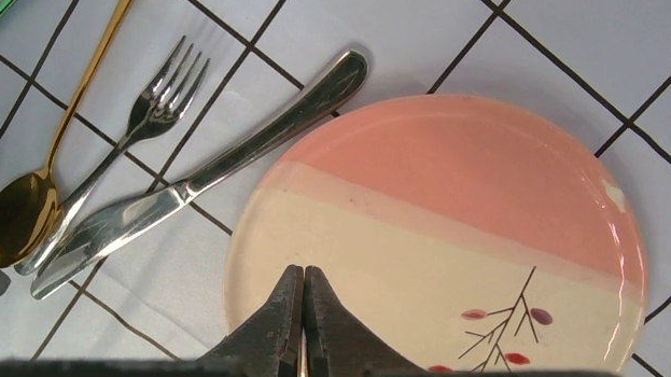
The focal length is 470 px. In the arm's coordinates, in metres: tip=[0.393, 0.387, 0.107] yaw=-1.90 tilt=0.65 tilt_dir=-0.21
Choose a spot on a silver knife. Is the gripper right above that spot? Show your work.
Silver knife: at (122, 221)
Where the gripper would land: (320, 213)
Offset right in the image ≈ -0.107 m
Offset up in the image ≈ -0.008 m
Image right, in the arm's axes = (cos(yaw), sin(yaw)) = (cos(-1.90), sin(-1.90)) = (-0.323, -0.946)
Image up, in the arm's axes = (-sin(yaw), cos(yaw)) = (0.946, -0.323)
Move = offset right * image right + offset up * image up = -0.107 * (-0.323, -0.946) + (-0.008) * (0.946, -0.323) = (0.027, 0.104) m
Goal = tip + move = (0.393, 0.387) + (0.027, 0.104) = (0.420, 0.491) m
Distance to move = sqrt(0.027^2 + 0.104^2) = 0.107 m
Lined up (within 0.02 m)? 0.107 >= 0.02, so no
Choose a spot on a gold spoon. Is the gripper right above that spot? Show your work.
Gold spoon: at (21, 214)
Where the gripper would land: (320, 213)
Offset right in the image ≈ -0.161 m
Offset up in the image ≈ -0.004 m
Image right, in the arm's axes = (cos(yaw), sin(yaw)) = (cos(-1.90), sin(-1.90)) = (-0.323, -0.946)
Image up, in the arm's axes = (-sin(yaw), cos(yaw)) = (0.946, -0.323)
Move = offset right * image right + offset up * image up = -0.161 * (-0.323, -0.946) + (-0.004) * (0.946, -0.323) = (0.048, 0.154) m
Goal = tip + move = (0.393, 0.387) + (0.048, 0.154) = (0.441, 0.541) m
Distance to move = sqrt(0.048^2 + 0.154^2) = 0.161 m
Lined up (within 0.02 m)? 0.161 >= 0.02, so no
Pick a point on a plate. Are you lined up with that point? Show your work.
Plate: at (455, 210)
Where the gripper would land: (320, 213)
Offset right in the image ≈ 0.067 m
Offset up in the image ≈ 0.003 m
Image right, in the arm's axes = (cos(yaw), sin(yaw)) = (cos(-1.90), sin(-1.90)) = (-0.323, -0.946)
Image up, in the arm's axes = (-sin(yaw), cos(yaw)) = (0.946, -0.323)
Move = offset right * image right + offset up * image up = 0.067 * (-0.323, -0.946) + 0.003 * (0.946, -0.323) = (-0.019, -0.064) m
Goal = tip + move = (0.393, 0.387) + (-0.019, -0.064) = (0.374, 0.323) m
Distance to move = sqrt((-0.019)^2 + (-0.064)^2) = 0.067 m
Lined up (within 0.02 m)? 0.067 >= 0.02, so no
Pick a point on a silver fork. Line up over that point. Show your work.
Silver fork: at (163, 102)
Where the gripper would land: (320, 213)
Offset right in the image ≈ -0.081 m
Offset up in the image ≈ 0.054 m
Image right, in the arm's axes = (cos(yaw), sin(yaw)) = (cos(-1.90), sin(-1.90)) = (-0.323, -0.946)
Image up, in the arm's axes = (-sin(yaw), cos(yaw)) = (0.946, -0.323)
Move = offset right * image right + offset up * image up = -0.081 * (-0.323, -0.946) + 0.054 * (0.946, -0.323) = (0.077, 0.059) m
Goal = tip + move = (0.393, 0.387) + (0.077, 0.059) = (0.470, 0.446) m
Distance to move = sqrt(0.077^2 + 0.059^2) = 0.097 m
Lined up to begin with (within 0.02 m)? 0.097 >= 0.02, so no
